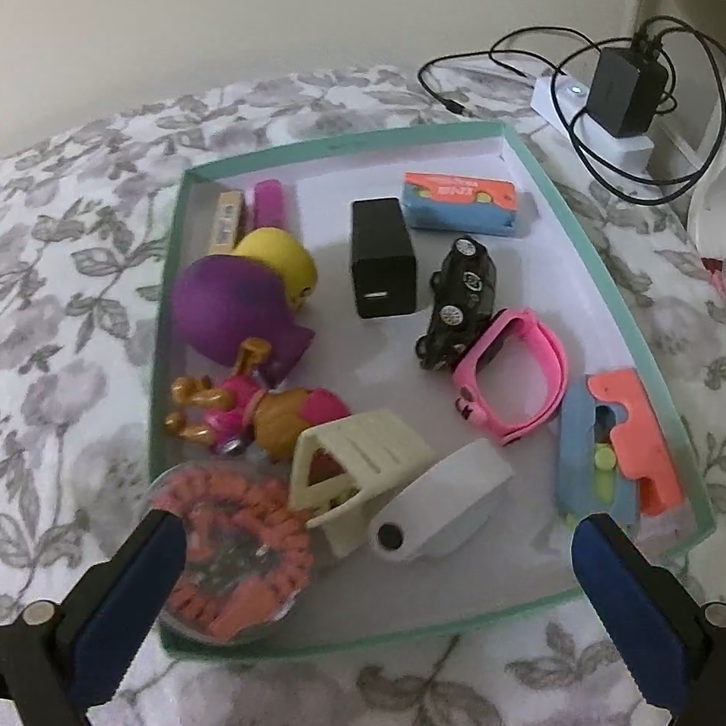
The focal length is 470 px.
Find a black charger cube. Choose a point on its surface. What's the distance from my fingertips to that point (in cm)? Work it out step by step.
Where the fingertips would meet: pixel (378, 506), depth ≈ 12.9 cm
Black charger cube: pixel (383, 268), depth ≈ 21.1 cm
Forward = object depth - fingertip depth = 21.1 - 12.9 = 8.2 cm
Right of the fingertips ≈ 0.3 cm
Down from the fingertips ≈ -8.7 cm
Distance = √(forward² + right² + down²) = √(8.2² + 0.3² + (-8.7)²) = 12.0 cm
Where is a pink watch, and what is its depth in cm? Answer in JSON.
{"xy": [512, 374], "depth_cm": 21.9}
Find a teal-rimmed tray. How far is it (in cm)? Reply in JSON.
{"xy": [596, 271], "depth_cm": 22.3}
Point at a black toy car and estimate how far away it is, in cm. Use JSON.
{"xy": [459, 298], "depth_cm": 20.7}
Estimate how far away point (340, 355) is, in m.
0.230
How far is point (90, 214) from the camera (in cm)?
30.9
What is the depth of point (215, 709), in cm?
15.2
